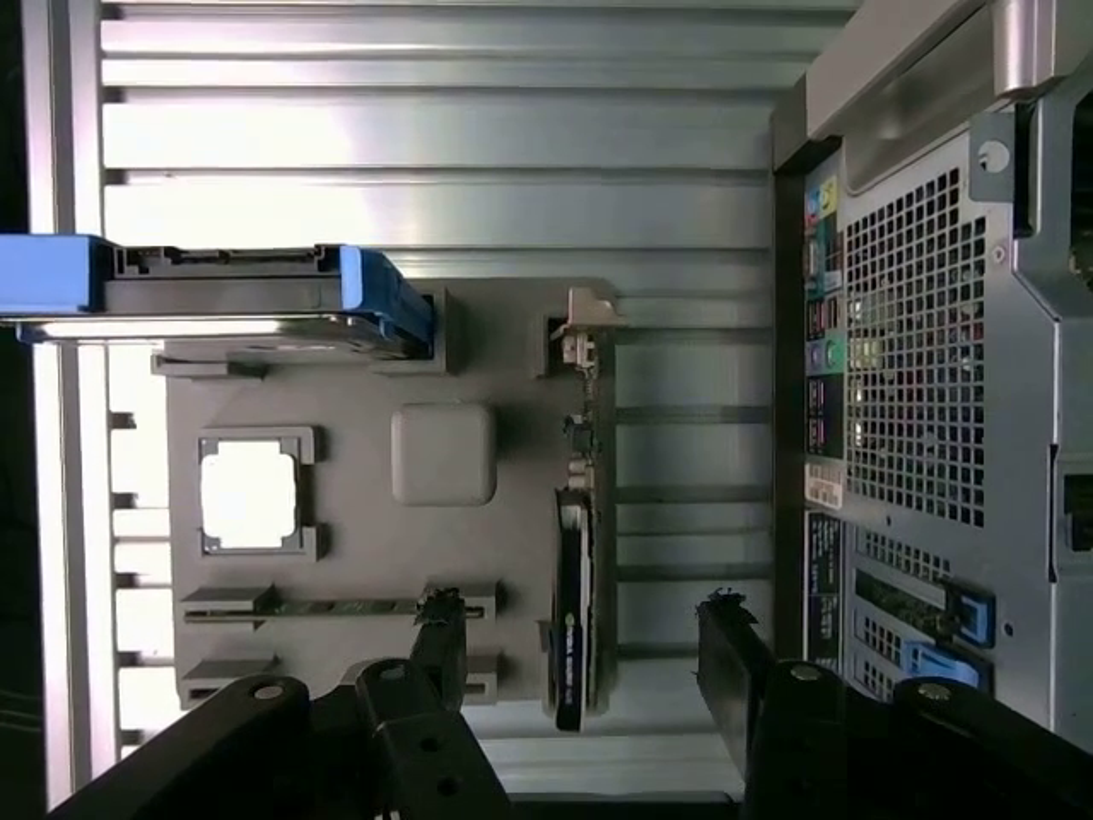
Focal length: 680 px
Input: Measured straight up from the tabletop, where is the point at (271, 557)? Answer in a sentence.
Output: Relative to the tabletop, the height of the point at (271, 557) is 1.9 centimetres.
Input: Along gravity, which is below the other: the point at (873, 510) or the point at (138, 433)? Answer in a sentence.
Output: Of the point at (873, 510) and the point at (138, 433), the point at (138, 433) is lower.
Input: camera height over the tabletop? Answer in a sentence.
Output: The camera is 33.4 centimetres above the tabletop.
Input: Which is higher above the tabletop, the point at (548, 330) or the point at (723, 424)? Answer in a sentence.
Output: The one that's higher is the point at (548, 330).
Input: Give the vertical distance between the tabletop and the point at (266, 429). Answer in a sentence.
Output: The point at (266, 429) is 1.8 centimetres above the tabletop.
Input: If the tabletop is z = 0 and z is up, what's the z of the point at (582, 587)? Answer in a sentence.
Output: Measured up from the tabletop, the point at (582, 587) is at 8.0 centimetres.
